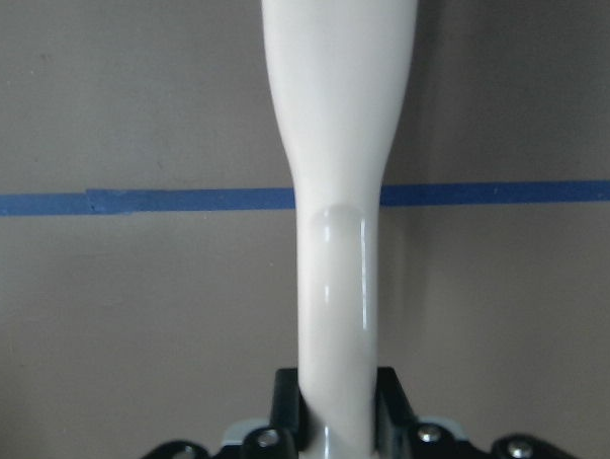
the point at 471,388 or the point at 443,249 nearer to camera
the point at 443,249
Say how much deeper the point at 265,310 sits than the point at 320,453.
approx. 8.7 centimeters
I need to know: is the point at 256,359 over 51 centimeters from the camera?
nope
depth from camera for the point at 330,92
approx. 12.5 centimeters
